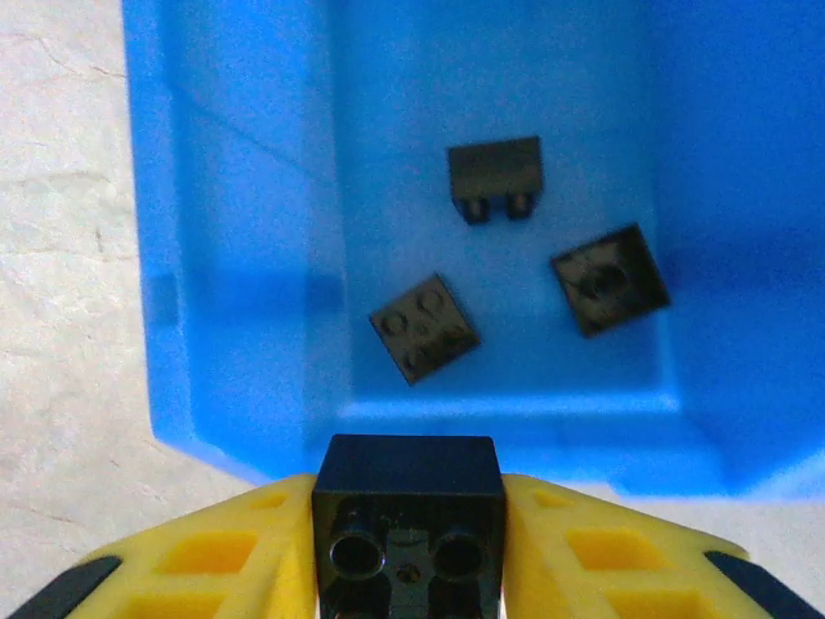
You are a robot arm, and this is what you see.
Prompt: Edge to edge, how wide is the small black lego cube at 611,283? Tell me briefly.
Response: The small black lego cube at 611,283 is approximately 3cm in width.

